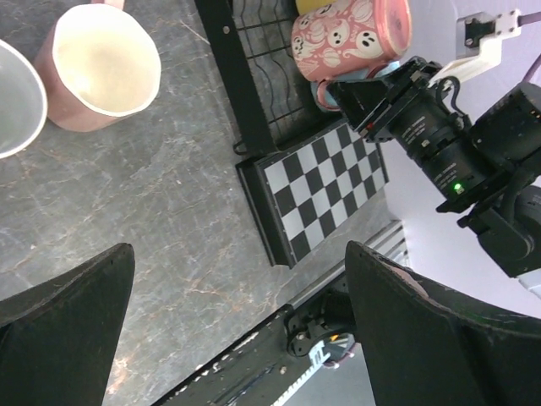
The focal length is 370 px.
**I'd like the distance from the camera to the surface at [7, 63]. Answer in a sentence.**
The camera sees the surface at [7, 63] at a depth of 23 centimeters.

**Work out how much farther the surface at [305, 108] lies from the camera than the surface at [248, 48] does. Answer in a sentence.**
Taking the surface at [248, 48] as the reference, the surface at [305, 108] is farther away by 8 centimeters.

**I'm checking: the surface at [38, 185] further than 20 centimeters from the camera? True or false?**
true

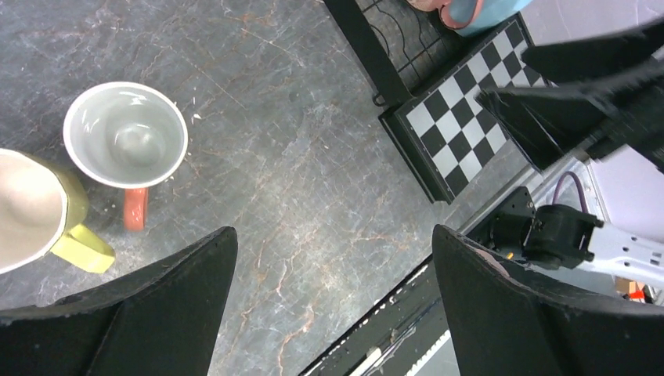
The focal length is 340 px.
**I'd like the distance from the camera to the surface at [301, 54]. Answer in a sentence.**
The camera sees the surface at [301, 54] at a depth of 42 centimeters.

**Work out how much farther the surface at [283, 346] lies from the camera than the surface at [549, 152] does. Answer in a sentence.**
Taking the surface at [549, 152] as the reference, the surface at [283, 346] is farther away by 17 centimeters.

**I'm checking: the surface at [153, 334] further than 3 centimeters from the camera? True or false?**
true

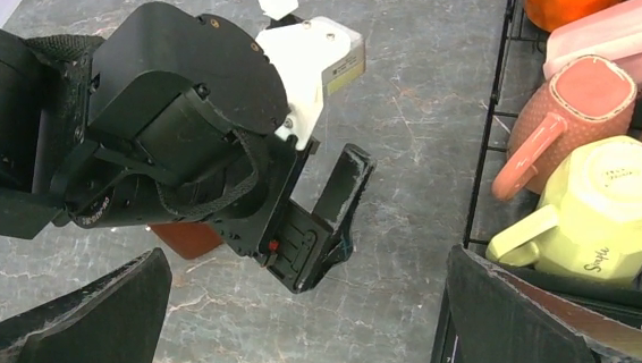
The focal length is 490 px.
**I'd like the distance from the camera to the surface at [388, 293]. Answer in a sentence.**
The camera sees the surface at [388, 293] at a depth of 44 centimeters.

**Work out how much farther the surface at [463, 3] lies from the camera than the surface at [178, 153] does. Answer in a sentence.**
Taking the surface at [178, 153] as the reference, the surface at [463, 3] is farther away by 35 centimeters.

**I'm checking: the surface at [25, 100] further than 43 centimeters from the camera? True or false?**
false

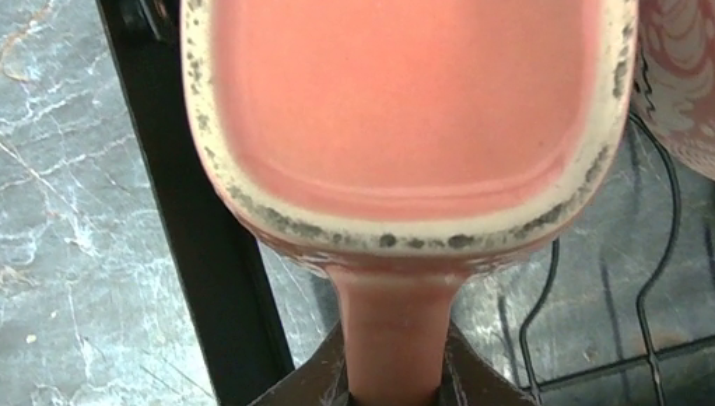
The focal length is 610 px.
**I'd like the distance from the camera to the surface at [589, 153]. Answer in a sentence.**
The camera sees the surface at [589, 153] at a depth of 7 centimeters.

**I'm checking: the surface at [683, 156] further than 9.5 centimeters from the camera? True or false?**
true

